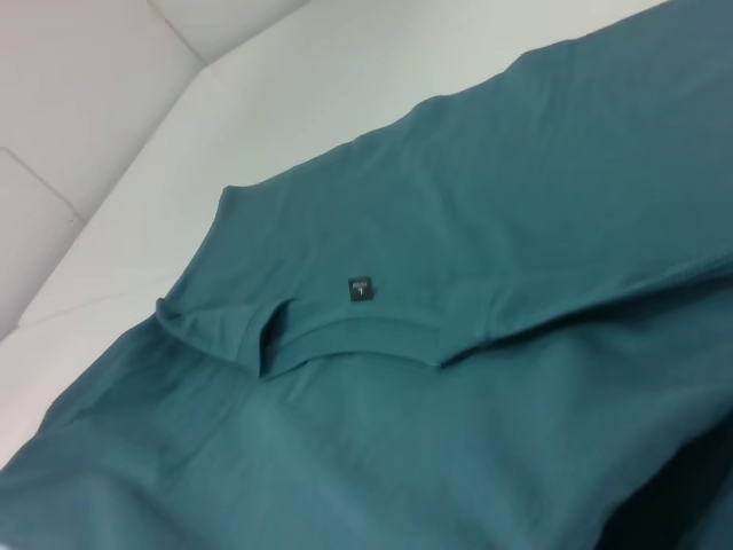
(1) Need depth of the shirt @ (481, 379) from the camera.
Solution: 33.1 cm.
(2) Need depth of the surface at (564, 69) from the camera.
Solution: 48.3 cm.
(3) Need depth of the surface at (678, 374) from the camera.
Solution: 27.6 cm.
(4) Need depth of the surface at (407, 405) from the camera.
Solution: 35.0 cm.
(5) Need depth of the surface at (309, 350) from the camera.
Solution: 43.8 cm.
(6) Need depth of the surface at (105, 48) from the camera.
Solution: 111.7 cm.
